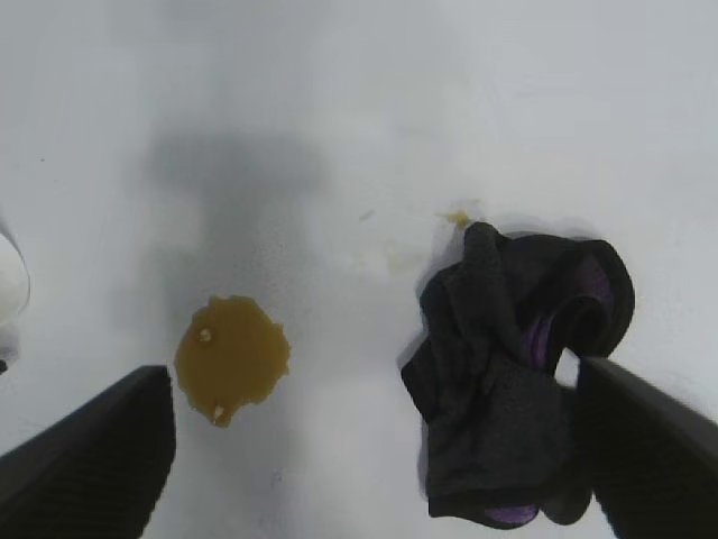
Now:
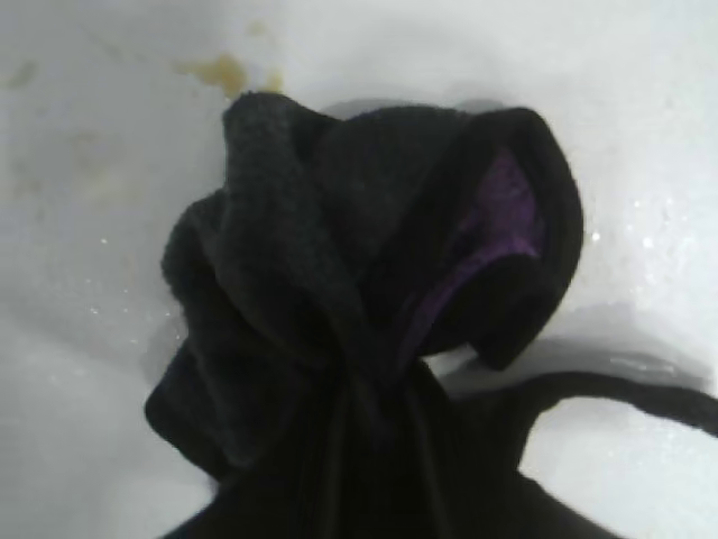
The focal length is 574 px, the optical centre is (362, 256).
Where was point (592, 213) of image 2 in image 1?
[639, 292]
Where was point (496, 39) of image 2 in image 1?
[588, 208]
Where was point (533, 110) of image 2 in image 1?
[606, 242]
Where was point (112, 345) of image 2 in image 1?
[387, 342]
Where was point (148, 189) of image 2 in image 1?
[416, 267]
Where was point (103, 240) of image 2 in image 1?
[391, 290]
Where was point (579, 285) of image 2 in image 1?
[633, 328]
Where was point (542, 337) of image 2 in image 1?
[613, 355]
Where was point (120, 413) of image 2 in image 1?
[386, 379]
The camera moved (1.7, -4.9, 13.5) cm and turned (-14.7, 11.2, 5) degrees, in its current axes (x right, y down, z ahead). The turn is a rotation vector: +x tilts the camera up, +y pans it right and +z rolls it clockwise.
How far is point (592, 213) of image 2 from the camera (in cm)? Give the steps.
Same point in image 1: (639, 292)
Lens distortion: small
With the camera's turn undone = (639, 292) rotated by (14.7, -11.2, -5) degrees = (511, 127)
Parallax in y = 127 − 213 = -86 px
Pixels from centre = 127 − 256 = -129 px
Depth = (focal length × move down − pixels from centre × move ahead) ÷ parallax = (574 × (-4.9) − (-129) × 13.5) ÷ (-86) = (-2812.6 − (-1741.5)) ÷ (-86) = -1071.1 ÷ (-86) = 12.5 cm
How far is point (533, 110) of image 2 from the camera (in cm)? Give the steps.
Same point in image 1: (606, 242)
Lens distortion: small
With the camera's turn undone = (606, 242) rotated by (14.7, -11.2, -5) degrees = (481, 79)
Parallax in x = 481 − 533 = -52 px
Pixels from centre = 481 − 362 = 119 px
Depth = (focal length × move right − pixels from centre × move ahead) ÷ parallax = (574 × 1.7 − 119 × 13.5) ÷ (-52) = (975.8 − 1606.5) ÷ (-52) = -630.7 ÷ (-52) = 12.1 cm
